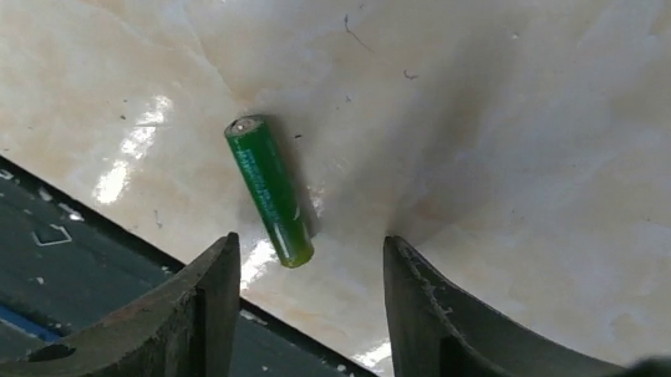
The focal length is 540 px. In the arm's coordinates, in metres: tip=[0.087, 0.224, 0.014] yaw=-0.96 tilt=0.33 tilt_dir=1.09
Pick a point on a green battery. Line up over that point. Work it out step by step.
Green battery: at (270, 190)
Going straight down, the gripper lands at: (310, 245)
Error right in the image: about -0.010 m
Error up in the image: about 0.020 m
Image right, in the arm's axes = (cos(yaw), sin(yaw)) = (cos(-0.96), sin(-0.96)) = (0.574, -0.819)
Image up, in the arm's axes = (-sin(yaw), cos(yaw)) = (0.819, 0.574)
Move = error right * image right + error up * image up = -0.010 * (0.574, -0.819) + 0.020 * (0.819, 0.574) = (0.011, 0.020) m
New position = tip + move = (0.087, 0.224) + (0.011, 0.020) = (0.098, 0.244) m
Distance to move = sqrt(0.011^2 + 0.020^2) = 0.023 m
Lined up before moving (within 0.02 m)? 0.023 >= 0.02, so no
